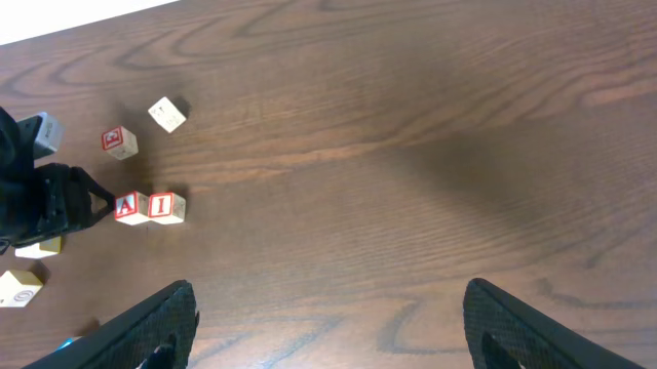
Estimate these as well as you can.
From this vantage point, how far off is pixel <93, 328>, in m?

0.386 meters.

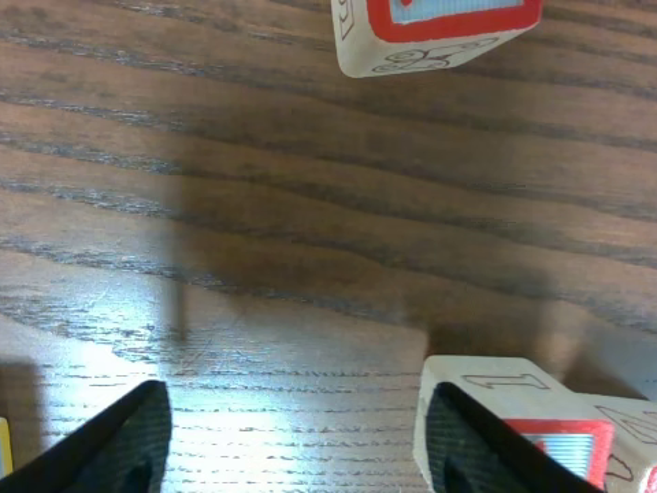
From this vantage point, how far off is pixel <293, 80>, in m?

0.100 meters.

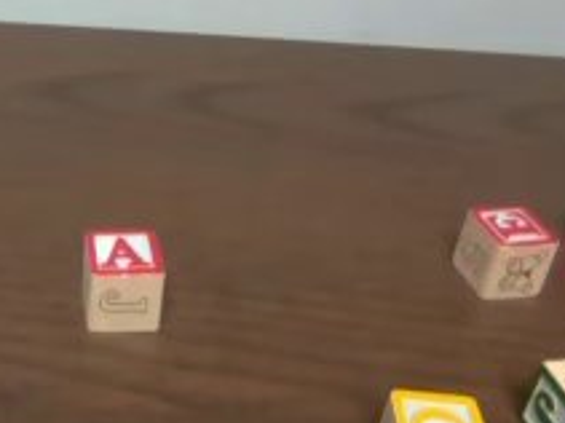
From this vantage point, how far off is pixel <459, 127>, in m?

0.557 meters.

